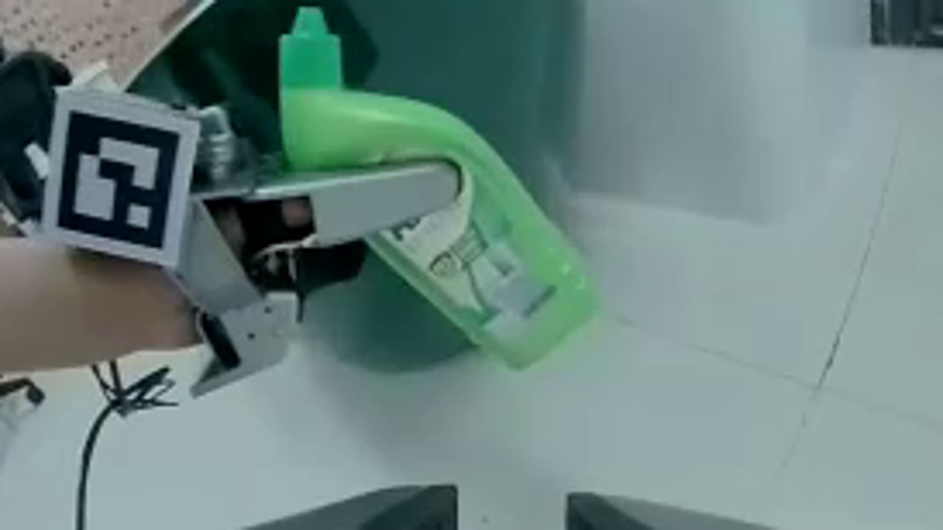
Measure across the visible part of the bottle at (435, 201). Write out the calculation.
Real size ≈ 23.8 cm
Edges: (280, 46), (570, 336)
Size in the image = √((570 − 280)² + (336 − 46)²) = 410 px
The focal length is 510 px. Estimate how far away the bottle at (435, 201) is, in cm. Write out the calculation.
Distance from the camera = focal length × real size ÷ size in the image = 510 × 23.8 ÷ 410 = 29.6 cm
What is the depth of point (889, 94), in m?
0.98
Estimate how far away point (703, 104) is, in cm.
76.6
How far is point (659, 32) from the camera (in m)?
0.71
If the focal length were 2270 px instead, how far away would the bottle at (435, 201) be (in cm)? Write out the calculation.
Distance from the camera = focal length × real size ÷ size in the image = 2270 × 23.8 ÷ 410 = 131.8 cm
